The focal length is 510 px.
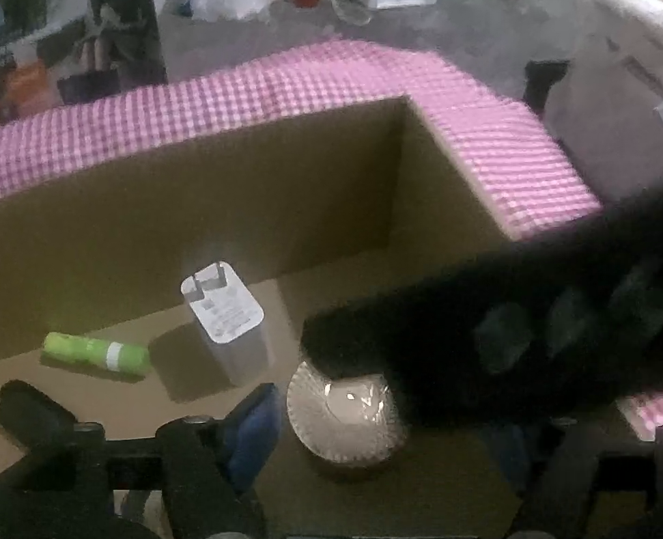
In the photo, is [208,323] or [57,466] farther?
[208,323]

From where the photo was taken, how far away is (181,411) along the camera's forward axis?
25.2 cm

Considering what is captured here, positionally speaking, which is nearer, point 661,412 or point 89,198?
point 89,198

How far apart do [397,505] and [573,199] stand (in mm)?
248

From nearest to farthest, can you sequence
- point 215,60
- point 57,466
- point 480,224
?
1. point 57,466
2. point 480,224
3. point 215,60

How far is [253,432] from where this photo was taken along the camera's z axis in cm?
11.6

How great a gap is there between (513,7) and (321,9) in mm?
686

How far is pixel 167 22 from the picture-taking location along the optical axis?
1.42 metres

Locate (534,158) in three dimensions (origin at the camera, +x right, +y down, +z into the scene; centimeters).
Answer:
(15.6, -8.7, 37.0)

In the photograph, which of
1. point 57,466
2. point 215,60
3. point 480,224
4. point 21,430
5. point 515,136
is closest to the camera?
point 57,466

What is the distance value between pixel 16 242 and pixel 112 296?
65mm

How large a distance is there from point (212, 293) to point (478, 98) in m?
0.30

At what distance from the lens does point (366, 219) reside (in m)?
0.29

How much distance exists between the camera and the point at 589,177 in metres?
0.67

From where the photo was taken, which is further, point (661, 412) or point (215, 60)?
point (215, 60)

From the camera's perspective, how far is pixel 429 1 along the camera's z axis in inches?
59.80

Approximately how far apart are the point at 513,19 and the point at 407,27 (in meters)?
0.40

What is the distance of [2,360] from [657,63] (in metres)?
0.67

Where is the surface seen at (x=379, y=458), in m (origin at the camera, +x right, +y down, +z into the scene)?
(0.018, 0.076, 0.196)

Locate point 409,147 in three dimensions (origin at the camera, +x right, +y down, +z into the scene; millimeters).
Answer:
(37, -60, 244)

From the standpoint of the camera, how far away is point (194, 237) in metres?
0.26

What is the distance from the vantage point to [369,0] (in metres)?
1.46

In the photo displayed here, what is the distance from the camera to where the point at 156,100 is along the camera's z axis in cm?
37.6
